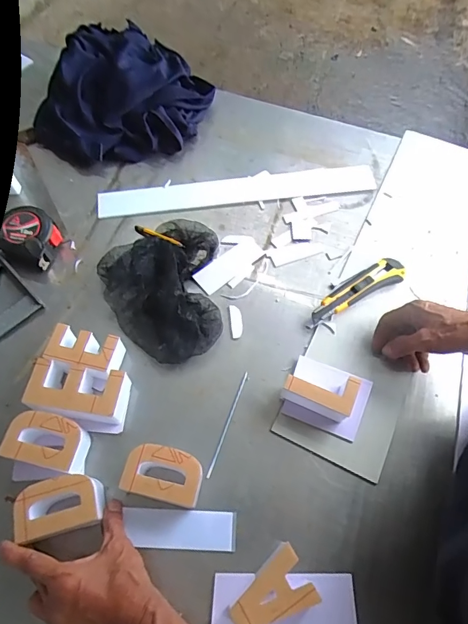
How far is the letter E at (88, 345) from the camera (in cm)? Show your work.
Edge pixels: (49, 338), (124, 357)
True size parallel to the image plane ≈ 9.9 cm
Apparent size = √((124 - 49)² + (357 - 338)²) = 77 px
Focal length ≈ 420 px
Depth = focal length × true size / apparent size = 420 × 9.9 / 77 = 54.0 cm
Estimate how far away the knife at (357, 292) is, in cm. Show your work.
Edge pixels: (307, 325), (405, 272)
True size parallel to the image plane ≈ 16.1 cm
Apparent size = √((405 - 307)² + (325 - 272)²) = 111 px
Depth = focal length × true size / apparent size = 420 × 16.1 / 111 = 60.9 cm
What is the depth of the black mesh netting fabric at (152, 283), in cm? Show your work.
Edge pixels: (172, 220), (171, 364)
True size parallel to the image plane ≈ 20.4 cm
Apparent size = √((172 - 171)² + (364 - 220)²) = 144 px
Depth = focal length × true size / apparent size = 420 × 20.4 / 144 = 59.5 cm
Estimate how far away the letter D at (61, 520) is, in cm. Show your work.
Edge pixels: (12, 520), (104, 491)
True size parallel to the image plane ≈ 10.4 cm
Apparent size = √((104 - 12)² + (520 - 491)²) = 96 px
Depth = focal length × true size / apparent size = 420 × 10.4 / 96 = 45.5 cm
